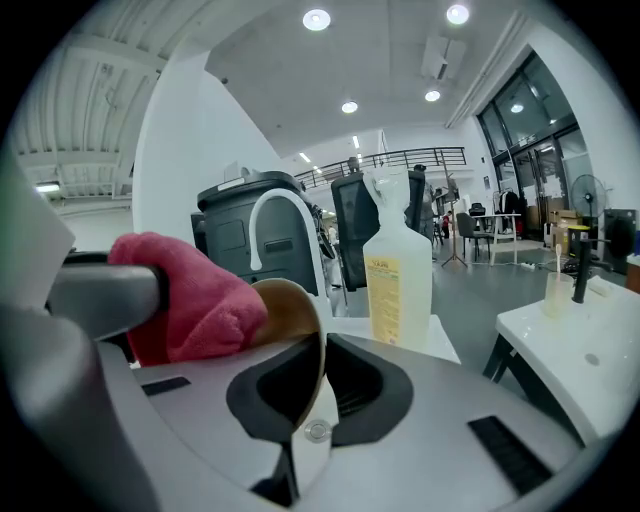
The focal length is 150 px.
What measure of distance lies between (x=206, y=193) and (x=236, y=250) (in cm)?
30.2

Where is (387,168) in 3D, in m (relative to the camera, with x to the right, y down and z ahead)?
(0.295, -0.414, 0.606)

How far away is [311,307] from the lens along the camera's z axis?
0.107m

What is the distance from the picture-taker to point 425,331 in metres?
0.211

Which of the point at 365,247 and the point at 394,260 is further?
the point at 365,247

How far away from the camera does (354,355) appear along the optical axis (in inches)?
2.88

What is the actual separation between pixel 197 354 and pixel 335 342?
0.269 feet

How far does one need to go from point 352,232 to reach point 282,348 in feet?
2.572

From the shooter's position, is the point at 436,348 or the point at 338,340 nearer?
the point at 338,340

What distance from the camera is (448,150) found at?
3968 millimetres

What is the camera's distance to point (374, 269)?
9.18 inches

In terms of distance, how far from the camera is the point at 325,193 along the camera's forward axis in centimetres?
481.8

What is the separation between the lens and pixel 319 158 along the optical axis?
17.185ft

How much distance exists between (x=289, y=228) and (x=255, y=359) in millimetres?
637

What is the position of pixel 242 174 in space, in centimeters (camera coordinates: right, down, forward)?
(-106.6, -110.8, 171.0)

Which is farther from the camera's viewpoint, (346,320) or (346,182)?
(346,182)

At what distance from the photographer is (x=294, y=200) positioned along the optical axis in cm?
27.5

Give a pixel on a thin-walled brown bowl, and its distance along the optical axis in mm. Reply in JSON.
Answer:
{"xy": [284, 310], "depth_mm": 127}
